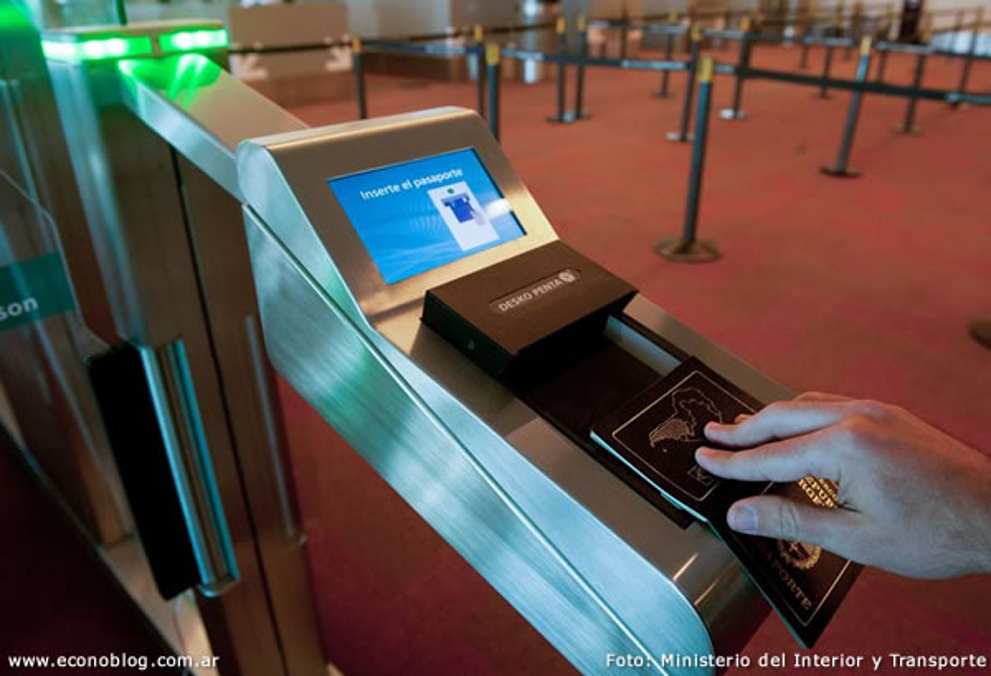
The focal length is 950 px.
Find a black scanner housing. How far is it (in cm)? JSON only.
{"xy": [527, 309], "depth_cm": 66.2}
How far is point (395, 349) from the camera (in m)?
0.650
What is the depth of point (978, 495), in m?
0.587
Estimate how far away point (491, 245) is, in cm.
74.8
